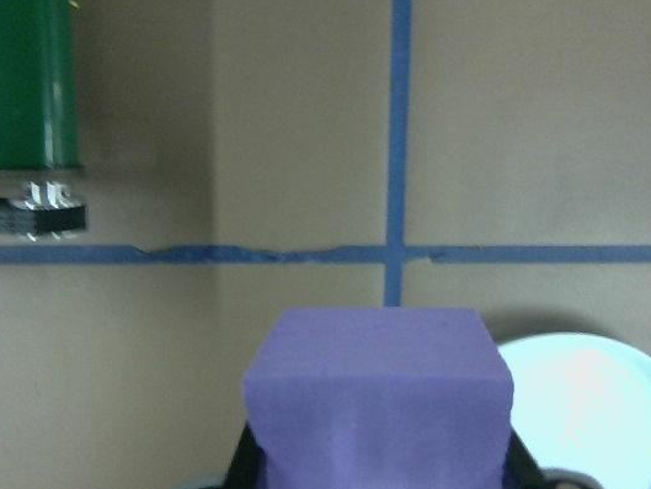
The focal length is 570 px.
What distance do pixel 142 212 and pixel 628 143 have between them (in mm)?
258

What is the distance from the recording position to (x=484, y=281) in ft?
1.021

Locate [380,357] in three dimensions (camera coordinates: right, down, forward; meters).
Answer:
(0.013, 0.026, 0.130)

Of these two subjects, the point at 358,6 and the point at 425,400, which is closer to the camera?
the point at 425,400

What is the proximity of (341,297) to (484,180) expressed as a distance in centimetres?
9.8

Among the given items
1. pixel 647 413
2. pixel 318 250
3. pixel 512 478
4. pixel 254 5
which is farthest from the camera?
pixel 647 413

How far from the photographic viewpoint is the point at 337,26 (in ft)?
0.908

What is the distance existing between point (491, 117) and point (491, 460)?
208 mm

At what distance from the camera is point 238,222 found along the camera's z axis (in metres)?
0.294

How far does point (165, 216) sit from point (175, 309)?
50 mm

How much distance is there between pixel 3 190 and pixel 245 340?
140 mm

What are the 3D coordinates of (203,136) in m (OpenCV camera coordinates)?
(-0.061, -0.054, 0.284)

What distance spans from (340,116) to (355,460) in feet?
0.639

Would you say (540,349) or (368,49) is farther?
(540,349)

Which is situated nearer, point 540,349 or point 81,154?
point 81,154

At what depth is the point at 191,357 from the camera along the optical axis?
12.16 inches

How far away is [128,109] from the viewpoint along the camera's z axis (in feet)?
0.913

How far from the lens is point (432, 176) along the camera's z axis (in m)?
0.297

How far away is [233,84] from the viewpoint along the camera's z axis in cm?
27.9

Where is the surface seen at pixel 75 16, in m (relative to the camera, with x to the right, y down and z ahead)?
(-0.118, -0.108, 0.267)

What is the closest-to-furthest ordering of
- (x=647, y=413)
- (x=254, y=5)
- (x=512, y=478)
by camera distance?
1. (x=512, y=478)
2. (x=254, y=5)
3. (x=647, y=413)

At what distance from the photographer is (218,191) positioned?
0.290 meters

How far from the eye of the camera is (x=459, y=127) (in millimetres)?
292
